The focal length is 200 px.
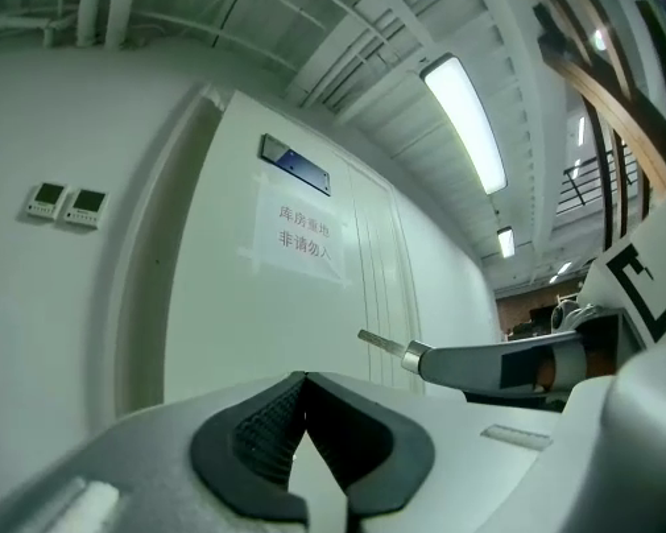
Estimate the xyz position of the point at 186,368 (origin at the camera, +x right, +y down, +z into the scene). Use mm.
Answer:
(-234, 168, 247)

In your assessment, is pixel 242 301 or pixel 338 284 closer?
pixel 242 301

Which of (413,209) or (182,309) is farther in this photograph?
(413,209)

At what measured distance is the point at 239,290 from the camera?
0.359 meters

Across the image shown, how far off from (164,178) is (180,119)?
0.234m

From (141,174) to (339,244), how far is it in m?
0.572

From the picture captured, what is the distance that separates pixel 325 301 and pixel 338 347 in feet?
0.428

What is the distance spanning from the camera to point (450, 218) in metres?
2.302

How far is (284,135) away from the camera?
591mm

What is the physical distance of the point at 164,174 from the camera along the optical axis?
0.336 m

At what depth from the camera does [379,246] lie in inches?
32.89

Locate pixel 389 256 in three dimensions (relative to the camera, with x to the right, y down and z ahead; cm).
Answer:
(25.1, -4.4, 88.2)

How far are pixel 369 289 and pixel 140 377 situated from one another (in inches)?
26.35

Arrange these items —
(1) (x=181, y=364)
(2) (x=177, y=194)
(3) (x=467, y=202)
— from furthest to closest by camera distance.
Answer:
1. (3) (x=467, y=202)
2. (2) (x=177, y=194)
3. (1) (x=181, y=364)

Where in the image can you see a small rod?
(380, 341)

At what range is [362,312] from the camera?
630mm

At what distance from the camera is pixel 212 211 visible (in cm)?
35.5

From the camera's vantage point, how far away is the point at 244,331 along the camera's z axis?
1.125 ft
